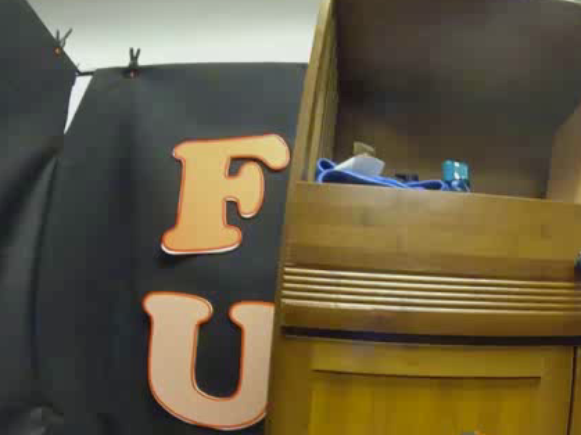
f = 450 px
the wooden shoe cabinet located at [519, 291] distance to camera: 0.355 m
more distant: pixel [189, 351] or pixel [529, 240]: pixel [189, 351]
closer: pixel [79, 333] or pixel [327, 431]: pixel [327, 431]
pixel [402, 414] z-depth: 0.342 m
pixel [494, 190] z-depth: 0.775 m
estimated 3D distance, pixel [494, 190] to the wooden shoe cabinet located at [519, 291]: 0.477 m
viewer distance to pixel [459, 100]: 0.834 m
